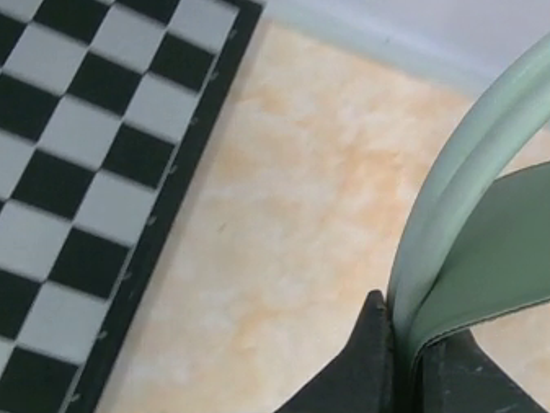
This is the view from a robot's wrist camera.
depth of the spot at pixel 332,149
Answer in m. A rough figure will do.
about 0.51 meters
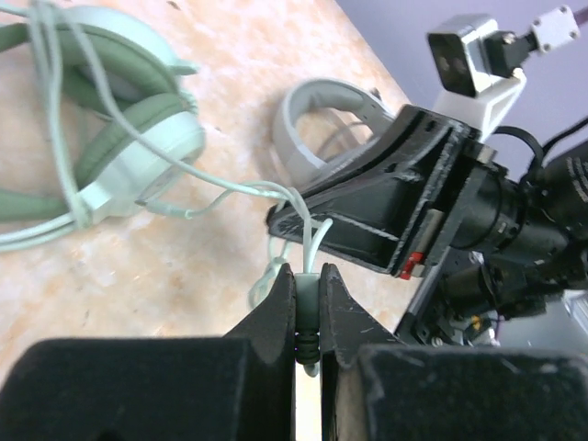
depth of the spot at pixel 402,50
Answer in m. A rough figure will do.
about 0.70 meters
